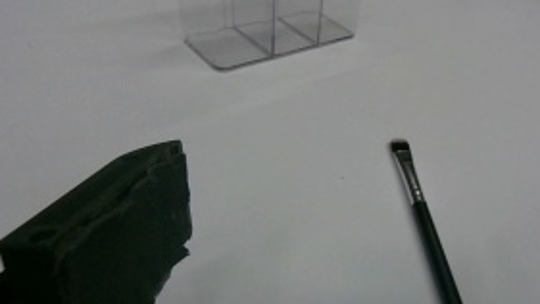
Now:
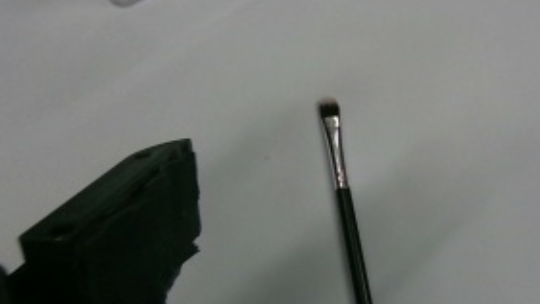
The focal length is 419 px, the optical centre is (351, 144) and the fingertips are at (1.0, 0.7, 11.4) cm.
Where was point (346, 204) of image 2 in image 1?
[424, 214]
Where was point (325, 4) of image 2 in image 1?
[390, 82]
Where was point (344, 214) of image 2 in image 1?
[424, 222]
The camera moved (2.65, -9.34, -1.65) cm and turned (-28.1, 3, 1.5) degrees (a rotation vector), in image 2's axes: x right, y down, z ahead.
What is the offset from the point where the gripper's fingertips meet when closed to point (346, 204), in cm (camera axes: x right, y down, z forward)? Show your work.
In image 1: (424, 214)
Lens distortion: small
With the camera's turn undone = (424, 214) rotated by (28.1, -3, -1.5) degrees = (403, 1)
Disparity in y = 1 - 204 = -203 px
Pixels from centre = 1 - 144 = -143 px
Depth = (focal length * move down - pixels from centre * move ahead) / disparity = (419 * (-9.34) - (-143) * (-1.65)) / (-203) = (-3913.46 - 235.95) / (-203) = -4149.41 / (-203) = 20.4 cm
Right of the camera = (x - centre x) * depth / focal length = (346 - 351) * 20.4 / 419 = -0.2 cm
Down from the camera = (y - centre y) * depth / focal length = (204 - 144) * 20.4 / 419 = 2.9 cm
Offset = (right, down, depth) - fingertips = (-0.2, 2.9, 20.4) - (1.0, 0.7, 11.4) = (-1.2, 2.2, 9.0) cm
Between the fingers? no
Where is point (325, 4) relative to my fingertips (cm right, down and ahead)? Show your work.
In image 1: (390, 82)
Lens distortion: small
With the camera's turn undone = (390, 82) rotated by (28.1, -3, -1.5) degrees = (369, -166)
Disparity in y = -166 - 4 = -170 px
Pixels from centre = -166 - 144 = -310 px
Depth = (focal length * move down - pixels from centre * move ahead) / disparity = (419 * (-9.34) - (-310) * (-1.65)) / (-170) = (-3913.46 - 511.5) / (-170) = -4424.96 / (-170) = 26.0 cm
Right of the camera = (x - centre x) * depth / focal length = (325 - 351) * 26.0 / 419 = -1.6 cm
Down from the camera = (y - centre y) * depth / focal length = (4 - 144) * 26.0 / 419 = -8.7 cm
Offset = (right, down, depth) - fingertips = (-1.6, -8.7, 26.0) - (1.0, 0.7, 11.4) = (-2.6, -9.4, 14.6) cm
Between the fingers? no
